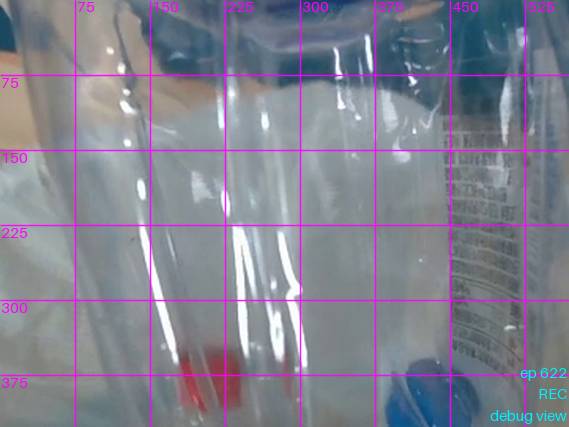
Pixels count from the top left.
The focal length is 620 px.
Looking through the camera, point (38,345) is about 225 millimeters away.
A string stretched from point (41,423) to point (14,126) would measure 452 millimeters.
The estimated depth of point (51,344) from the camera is 228 millimeters.
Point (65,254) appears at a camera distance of 205 millimeters.
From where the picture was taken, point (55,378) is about 237 millimeters away.
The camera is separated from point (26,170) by 188 millimeters.
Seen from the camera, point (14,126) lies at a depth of 632 millimeters.
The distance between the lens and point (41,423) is 241 millimeters.
